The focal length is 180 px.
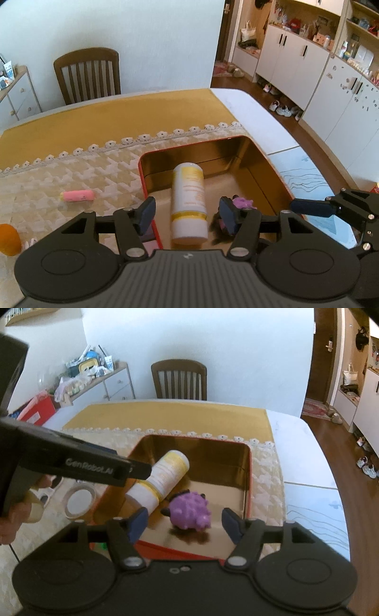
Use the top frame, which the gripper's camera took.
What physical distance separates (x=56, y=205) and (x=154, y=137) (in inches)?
9.04

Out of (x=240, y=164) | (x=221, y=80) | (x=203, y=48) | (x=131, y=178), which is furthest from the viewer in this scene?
(x=221, y=80)

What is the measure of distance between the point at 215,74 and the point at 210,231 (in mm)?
2623

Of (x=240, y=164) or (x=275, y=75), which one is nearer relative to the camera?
(x=240, y=164)

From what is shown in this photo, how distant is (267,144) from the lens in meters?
0.381

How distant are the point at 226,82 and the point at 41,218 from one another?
8.328 feet

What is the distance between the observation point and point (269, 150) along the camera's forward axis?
14.53 inches

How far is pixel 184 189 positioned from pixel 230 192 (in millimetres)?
110

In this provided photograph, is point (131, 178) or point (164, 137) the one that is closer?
point (131, 178)

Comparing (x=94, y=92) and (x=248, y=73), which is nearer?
(x=94, y=92)

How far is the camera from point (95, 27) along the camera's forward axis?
69.6cm

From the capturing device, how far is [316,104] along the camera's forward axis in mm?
1512

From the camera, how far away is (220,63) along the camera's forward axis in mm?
2717

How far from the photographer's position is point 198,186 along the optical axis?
22.8cm

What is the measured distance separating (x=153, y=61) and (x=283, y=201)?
3.639 ft

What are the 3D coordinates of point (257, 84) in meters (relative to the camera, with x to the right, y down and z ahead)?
(1.064, -1.137, 2.416)

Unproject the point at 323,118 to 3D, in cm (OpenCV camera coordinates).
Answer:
(146.1, -42.3, 147.4)

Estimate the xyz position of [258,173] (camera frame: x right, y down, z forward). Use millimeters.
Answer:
(118, 25, 281)

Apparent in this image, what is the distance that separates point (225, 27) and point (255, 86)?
1.182m

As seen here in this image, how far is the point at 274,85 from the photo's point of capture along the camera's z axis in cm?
204.4

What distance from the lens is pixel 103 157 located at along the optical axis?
306 millimetres

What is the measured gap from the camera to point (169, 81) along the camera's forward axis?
1.173m

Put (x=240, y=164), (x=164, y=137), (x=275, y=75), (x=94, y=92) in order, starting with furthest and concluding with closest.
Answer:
(x=275, y=75), (x=94, y=92), (x=164, y=137), (x=240, y=164)
